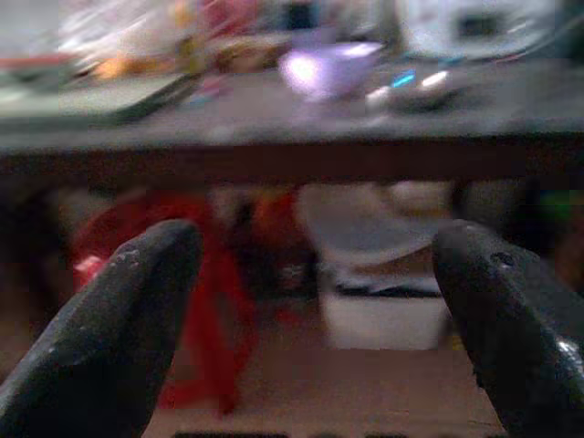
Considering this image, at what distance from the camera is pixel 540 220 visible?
808 millimetres

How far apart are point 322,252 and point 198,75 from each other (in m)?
0.497

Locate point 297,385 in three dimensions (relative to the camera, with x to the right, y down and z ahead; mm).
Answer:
(-1, 407, 898)

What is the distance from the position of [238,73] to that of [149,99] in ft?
0.871

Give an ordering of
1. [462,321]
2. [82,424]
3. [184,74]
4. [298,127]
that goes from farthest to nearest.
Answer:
[184,74]
[298,127]
[462,321]
[82,424]

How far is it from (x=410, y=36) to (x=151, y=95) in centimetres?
53.5

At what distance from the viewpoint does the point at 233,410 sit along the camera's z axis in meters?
0.860

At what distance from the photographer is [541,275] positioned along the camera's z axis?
0.226 feet

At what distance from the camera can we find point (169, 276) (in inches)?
3.09

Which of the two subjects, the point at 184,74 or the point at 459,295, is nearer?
the point at 459,295

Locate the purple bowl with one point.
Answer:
(326, 68)

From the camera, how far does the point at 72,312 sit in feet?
0.202

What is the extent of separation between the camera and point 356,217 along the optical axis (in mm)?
964

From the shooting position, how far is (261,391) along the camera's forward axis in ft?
2.918

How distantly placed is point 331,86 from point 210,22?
17.82 inches

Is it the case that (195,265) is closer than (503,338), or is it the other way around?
(503,338)

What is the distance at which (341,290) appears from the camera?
2.924ft

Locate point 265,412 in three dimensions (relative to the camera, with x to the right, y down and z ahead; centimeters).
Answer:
(-7.5, 45.2, 85.5)
